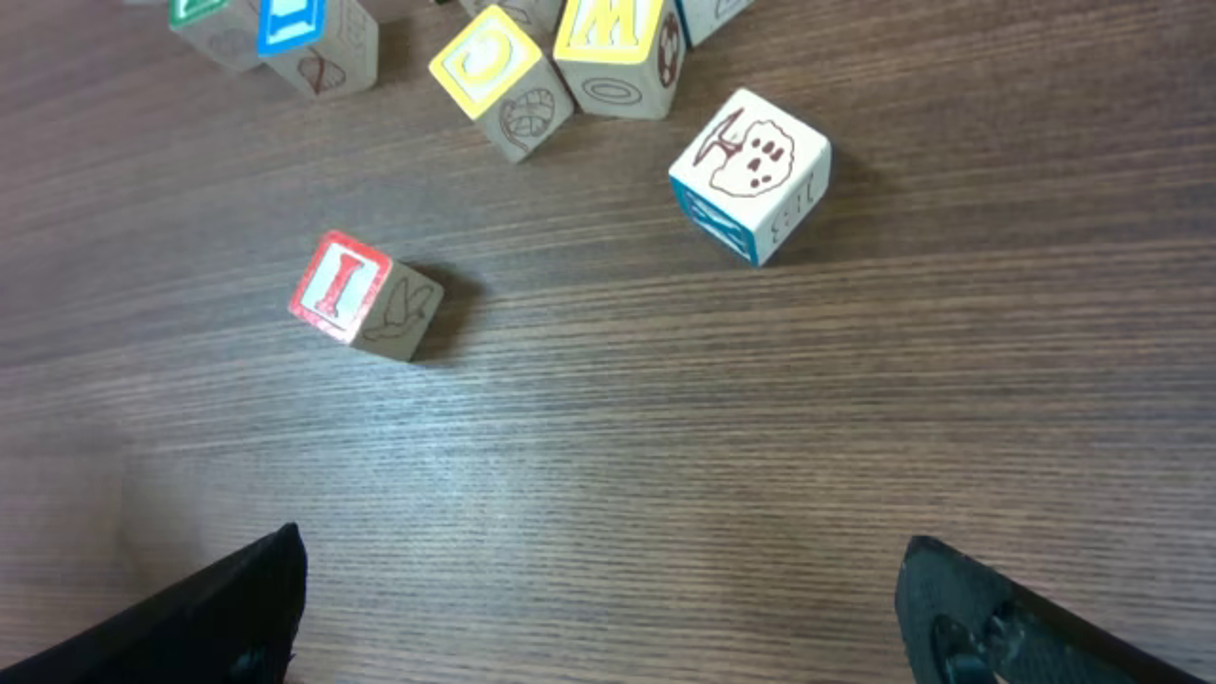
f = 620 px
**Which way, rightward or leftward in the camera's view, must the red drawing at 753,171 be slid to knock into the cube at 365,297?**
Leftward

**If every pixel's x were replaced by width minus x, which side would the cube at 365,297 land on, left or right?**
Right

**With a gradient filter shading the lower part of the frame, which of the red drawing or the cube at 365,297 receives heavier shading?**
The cube

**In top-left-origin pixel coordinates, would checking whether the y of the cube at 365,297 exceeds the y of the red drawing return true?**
Yes

